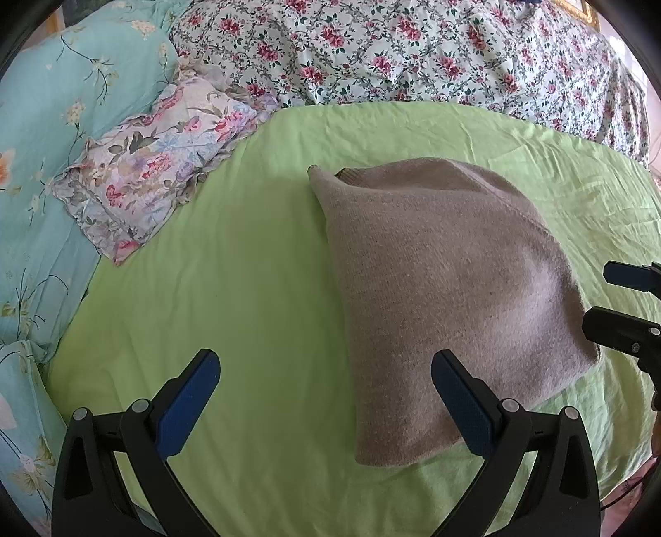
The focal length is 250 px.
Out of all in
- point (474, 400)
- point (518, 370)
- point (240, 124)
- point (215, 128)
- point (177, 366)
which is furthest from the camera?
point (240, 124)

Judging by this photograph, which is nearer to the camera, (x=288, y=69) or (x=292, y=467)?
(x=292, y=467)

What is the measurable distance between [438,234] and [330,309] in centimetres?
11.7

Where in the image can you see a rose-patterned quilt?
(413, 54)

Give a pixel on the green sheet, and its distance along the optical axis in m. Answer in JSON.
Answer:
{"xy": [247, 289], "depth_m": 0.265}

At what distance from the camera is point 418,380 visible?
144 mm

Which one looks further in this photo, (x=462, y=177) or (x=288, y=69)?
(x=288, y=69)

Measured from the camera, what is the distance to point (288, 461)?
162 millimetres

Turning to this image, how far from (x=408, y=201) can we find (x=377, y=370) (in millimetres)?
147

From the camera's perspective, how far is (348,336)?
0.17m

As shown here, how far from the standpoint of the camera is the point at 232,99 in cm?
42.3

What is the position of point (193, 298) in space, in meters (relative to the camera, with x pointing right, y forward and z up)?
(-0.154, 0.268, -0.025)

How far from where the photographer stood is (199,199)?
1.228 feet

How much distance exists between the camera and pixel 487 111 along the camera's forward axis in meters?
0.39

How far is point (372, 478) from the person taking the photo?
0.15 metres

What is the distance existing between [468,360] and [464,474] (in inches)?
3.92

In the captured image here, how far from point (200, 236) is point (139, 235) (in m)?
0.14

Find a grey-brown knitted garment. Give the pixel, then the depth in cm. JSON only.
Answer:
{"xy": [446, 298], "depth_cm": 16.0}

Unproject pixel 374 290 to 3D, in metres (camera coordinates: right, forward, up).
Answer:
(0.033, 0.172, -0.009)

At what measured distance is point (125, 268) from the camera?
31.4 centimetres

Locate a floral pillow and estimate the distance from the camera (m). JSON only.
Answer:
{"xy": [152, 174], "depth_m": 0.330}
